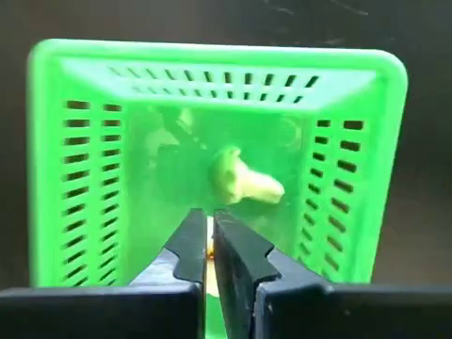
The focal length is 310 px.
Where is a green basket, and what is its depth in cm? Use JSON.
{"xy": [143, 106], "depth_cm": 15.3}
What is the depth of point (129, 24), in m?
0.150
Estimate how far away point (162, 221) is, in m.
0.163
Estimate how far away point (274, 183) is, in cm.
14.4
